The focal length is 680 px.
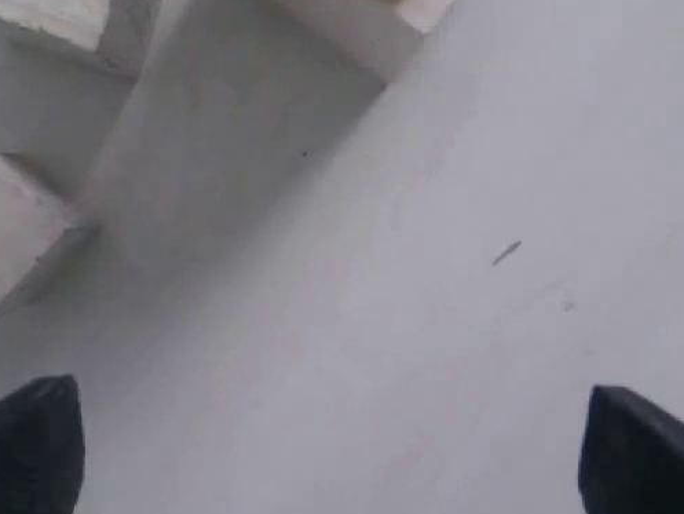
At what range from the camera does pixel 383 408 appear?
0.873 ft

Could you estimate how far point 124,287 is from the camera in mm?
257

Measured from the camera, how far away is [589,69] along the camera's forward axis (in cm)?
26.0

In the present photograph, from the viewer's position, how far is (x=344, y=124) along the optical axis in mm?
257

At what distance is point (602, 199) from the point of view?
10.40 inches

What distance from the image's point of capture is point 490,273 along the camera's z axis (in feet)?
0.867

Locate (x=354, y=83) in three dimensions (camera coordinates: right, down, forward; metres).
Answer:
(0.005, -0.066, 0.256)

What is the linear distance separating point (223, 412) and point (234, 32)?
144 millimetres

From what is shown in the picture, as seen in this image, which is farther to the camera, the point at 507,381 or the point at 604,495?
the point at 507,381

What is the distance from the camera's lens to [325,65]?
25.4 cm

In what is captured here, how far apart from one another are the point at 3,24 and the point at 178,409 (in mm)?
147

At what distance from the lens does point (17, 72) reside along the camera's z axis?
249 mm

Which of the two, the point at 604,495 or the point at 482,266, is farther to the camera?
the point at 482,266

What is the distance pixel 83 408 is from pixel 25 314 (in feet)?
0.137

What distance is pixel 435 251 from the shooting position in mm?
262

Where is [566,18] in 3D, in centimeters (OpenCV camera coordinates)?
(8.5, -9.0, 25.8)

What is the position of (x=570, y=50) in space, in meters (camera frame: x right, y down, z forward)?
(0.086, -0.078, 0.259)

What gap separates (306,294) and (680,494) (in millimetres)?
179

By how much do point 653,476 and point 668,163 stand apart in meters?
0.196

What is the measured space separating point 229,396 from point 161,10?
14.7 cm
